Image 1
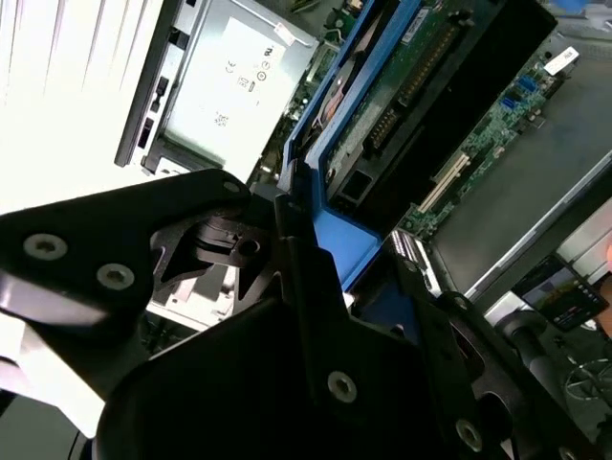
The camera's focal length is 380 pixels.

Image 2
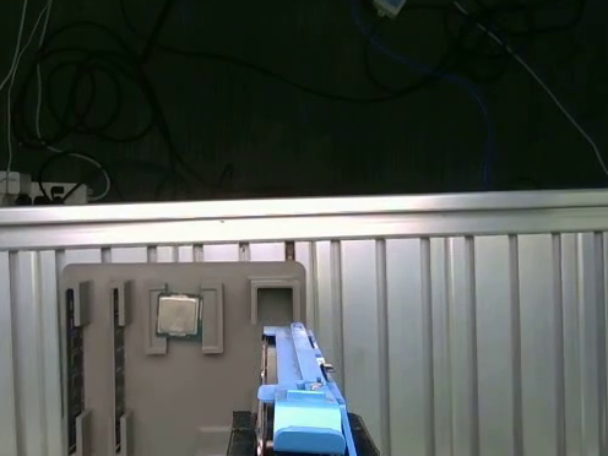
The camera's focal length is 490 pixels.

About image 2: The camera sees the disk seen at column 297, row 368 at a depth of 16.9 cm.
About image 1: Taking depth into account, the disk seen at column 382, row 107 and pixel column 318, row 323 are 8.3 cm apart.
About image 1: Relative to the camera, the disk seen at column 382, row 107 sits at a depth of 12.8 cm.
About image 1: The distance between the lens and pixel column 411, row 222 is 49.5 cm.
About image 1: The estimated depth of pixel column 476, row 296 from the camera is 35.9 cm.
